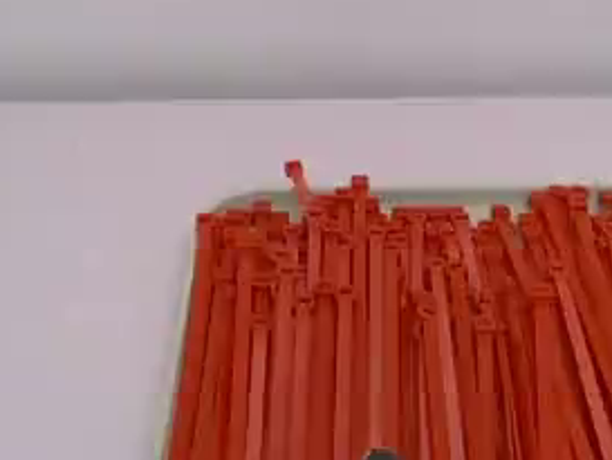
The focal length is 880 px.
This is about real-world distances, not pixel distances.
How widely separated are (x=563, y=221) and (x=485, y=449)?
0.148 metres

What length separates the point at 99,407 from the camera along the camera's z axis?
0.346m

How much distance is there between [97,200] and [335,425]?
203mm

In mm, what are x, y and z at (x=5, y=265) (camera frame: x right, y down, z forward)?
(-140, 16, 419)

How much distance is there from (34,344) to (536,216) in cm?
24.1

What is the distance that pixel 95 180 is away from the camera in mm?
478

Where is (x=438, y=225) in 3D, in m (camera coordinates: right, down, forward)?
(0.066, -0.003, 0.431)

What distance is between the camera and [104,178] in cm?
48.0

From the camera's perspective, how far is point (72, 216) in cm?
45.2

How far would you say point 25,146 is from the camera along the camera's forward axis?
0.509 meters

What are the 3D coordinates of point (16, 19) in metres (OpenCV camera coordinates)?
(-0.181, -0.133, 0.552)

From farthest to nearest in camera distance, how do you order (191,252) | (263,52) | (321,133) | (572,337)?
(263,52), (321,133), (191,252), (572,337)

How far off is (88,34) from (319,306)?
28.3cm

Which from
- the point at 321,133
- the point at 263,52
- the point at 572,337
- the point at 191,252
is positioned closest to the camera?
the point at 572,337

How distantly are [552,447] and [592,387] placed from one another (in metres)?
0.036

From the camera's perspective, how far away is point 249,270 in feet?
1.290

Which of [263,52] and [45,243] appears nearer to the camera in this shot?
[45,243]

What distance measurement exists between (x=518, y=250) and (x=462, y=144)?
0.118 metres

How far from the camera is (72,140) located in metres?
0.517

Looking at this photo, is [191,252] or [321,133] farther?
[321,133]

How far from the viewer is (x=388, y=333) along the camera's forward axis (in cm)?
36.1

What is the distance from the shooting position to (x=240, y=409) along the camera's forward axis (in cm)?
33.2
